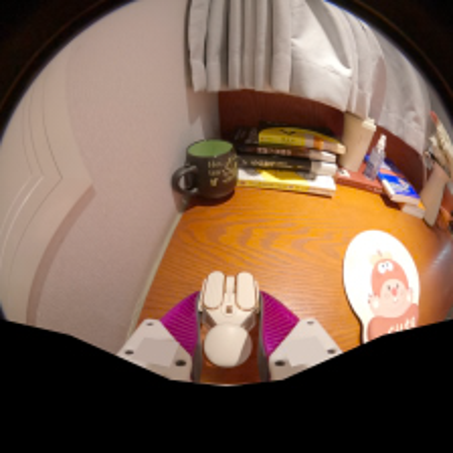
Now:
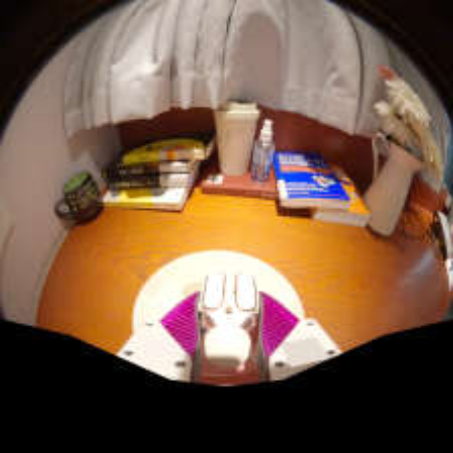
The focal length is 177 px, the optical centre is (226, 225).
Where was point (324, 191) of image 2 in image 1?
[407, 191]
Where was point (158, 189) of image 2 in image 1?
[307, 174]
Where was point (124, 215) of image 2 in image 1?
[273, 196]
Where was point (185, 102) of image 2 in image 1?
[353, 107]
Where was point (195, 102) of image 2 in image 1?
[354, 108]
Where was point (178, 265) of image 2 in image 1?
[358, 243]
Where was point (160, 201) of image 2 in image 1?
[316, 186]
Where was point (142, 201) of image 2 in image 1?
[297, 183]
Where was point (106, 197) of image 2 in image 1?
[240, 174]
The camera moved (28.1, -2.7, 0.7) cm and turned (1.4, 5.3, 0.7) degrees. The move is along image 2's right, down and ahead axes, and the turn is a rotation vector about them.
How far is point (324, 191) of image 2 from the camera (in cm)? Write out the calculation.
Match in image 1: (407, 191)
Lens distortion: too large to triangulate
Depth by eye ≈ 30.6 cm
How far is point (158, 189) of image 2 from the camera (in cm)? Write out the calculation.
Match in image 1: (307, 174)
Lens distortion: too large to triangulate
Depth by eye ≈ 34.9 cm
